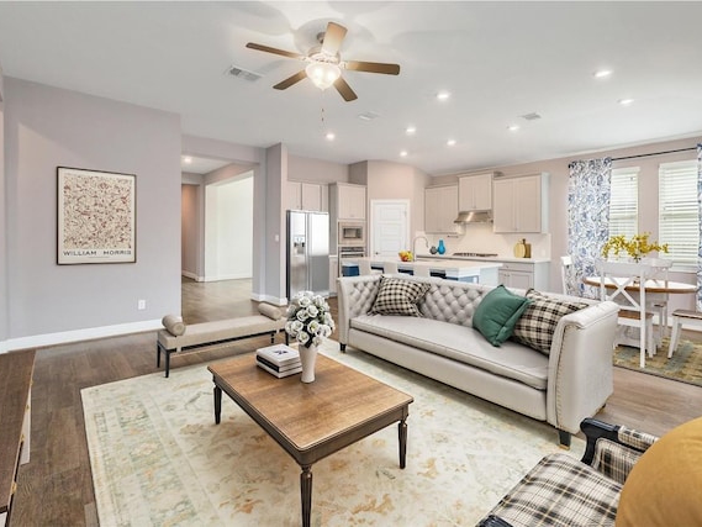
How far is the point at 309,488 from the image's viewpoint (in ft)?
4.92

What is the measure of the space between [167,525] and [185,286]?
781 cm

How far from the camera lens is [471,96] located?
399 cm

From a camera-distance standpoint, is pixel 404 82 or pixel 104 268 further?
pixel 104 268

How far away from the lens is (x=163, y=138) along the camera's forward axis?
469 centimetres

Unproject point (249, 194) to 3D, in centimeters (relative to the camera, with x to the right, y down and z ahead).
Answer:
(-295, -202, 1067)

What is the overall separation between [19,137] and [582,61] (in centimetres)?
555

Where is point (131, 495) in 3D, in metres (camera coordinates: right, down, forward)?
(-1.05, 1.11, 1.76)

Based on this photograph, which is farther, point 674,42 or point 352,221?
point 352,221

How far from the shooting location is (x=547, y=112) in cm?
441

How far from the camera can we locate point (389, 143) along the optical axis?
6.09 metres

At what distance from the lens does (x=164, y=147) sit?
15.4 ft

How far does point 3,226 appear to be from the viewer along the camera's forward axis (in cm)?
377

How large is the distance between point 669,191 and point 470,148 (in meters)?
2.96

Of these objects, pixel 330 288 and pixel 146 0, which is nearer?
pixel 146 0

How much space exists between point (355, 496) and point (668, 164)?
21.0 ft

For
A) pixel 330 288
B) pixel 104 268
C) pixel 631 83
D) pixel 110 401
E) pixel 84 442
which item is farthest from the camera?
pixel 330 288

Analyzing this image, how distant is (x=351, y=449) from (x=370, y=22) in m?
2.93

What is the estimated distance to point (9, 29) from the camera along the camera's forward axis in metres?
2.92

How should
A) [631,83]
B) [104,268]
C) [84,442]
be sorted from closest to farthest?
[84,442]
[631,83]
[104,268]

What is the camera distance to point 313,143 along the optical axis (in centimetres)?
616

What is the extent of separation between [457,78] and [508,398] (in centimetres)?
295

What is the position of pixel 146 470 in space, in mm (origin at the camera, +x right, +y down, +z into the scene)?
(-1081, 1097, 1938)
